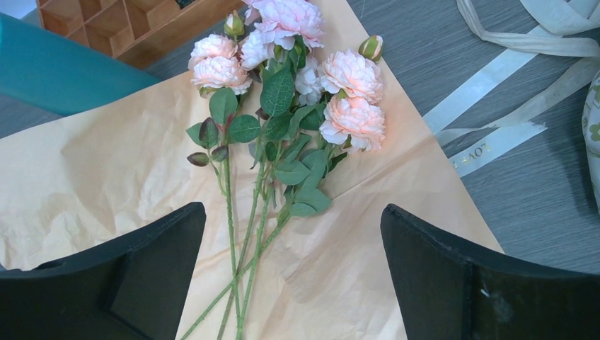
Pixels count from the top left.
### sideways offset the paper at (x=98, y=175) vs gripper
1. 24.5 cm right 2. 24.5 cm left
2

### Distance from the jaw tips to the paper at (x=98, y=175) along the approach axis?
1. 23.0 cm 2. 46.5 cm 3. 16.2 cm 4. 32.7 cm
3

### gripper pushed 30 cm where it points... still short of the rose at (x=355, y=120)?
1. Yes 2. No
2

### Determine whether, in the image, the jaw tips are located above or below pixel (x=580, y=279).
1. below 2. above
2

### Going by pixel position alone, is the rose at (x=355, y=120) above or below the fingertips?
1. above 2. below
1

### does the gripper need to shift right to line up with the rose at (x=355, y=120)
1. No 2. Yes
2

